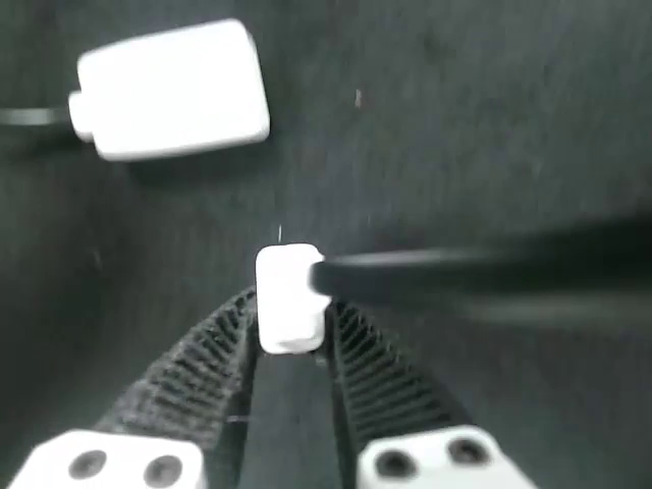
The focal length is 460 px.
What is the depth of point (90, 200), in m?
0.151
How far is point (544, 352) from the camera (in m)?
0.154
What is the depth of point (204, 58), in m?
0.124
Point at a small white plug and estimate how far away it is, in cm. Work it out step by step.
Location: (289, 290)
Edges: (291, 245), (295, 353)
Size in pixels = √((295 - 291)² + (353 - 245)²) = 108 px
Real size ≈ 2.8 cm
Depth = focal length · real size / size in pixels = 460 · 2.8 / 108 = 11.9 cm
